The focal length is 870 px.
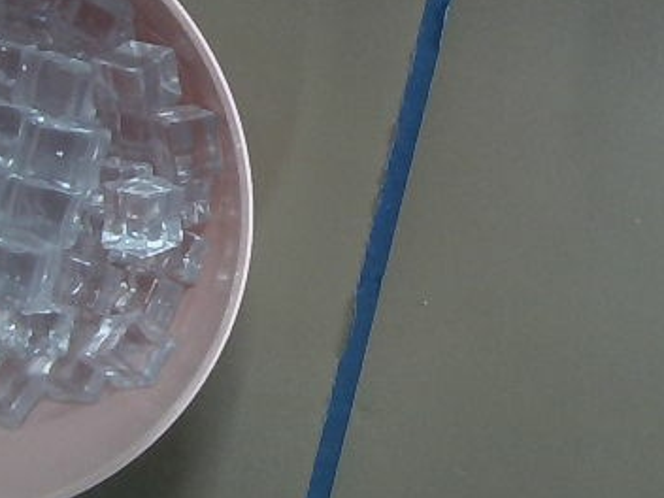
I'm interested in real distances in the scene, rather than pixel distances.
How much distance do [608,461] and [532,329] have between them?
67 millimetres

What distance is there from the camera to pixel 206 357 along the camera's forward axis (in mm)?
280

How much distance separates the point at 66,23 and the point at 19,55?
0.02 meters

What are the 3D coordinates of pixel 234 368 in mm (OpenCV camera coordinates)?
(-41, 51, 376)

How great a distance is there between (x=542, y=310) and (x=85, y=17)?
8.50 inches

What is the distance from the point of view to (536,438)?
37.7 centimetres

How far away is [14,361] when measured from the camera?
1.086 ft

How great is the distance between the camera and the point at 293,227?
0.37 meters

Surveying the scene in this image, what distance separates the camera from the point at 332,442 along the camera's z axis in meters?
0.38

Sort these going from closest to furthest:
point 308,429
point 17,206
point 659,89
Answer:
point 17,206
point 659,89
point 308,429

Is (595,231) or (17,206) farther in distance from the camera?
(595,231)

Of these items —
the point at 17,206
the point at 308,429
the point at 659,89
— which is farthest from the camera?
the point at 308,429

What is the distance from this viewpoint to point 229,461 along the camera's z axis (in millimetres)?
382

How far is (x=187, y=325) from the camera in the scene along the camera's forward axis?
1.077ft

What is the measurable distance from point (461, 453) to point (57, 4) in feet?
0.80

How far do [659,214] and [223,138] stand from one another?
0.19 meters

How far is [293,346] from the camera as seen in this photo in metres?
0.37

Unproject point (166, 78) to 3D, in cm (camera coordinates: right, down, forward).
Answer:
(-6.0, -6.2, 31.7)

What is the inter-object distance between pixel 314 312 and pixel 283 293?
0.01 meters

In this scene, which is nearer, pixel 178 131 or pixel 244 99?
pixel 178 131

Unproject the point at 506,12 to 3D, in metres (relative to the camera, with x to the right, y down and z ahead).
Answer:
(0.072, -0.097, 0.351)

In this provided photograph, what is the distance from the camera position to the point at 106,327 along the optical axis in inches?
13.01

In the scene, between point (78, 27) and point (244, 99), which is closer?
point (78, 27)
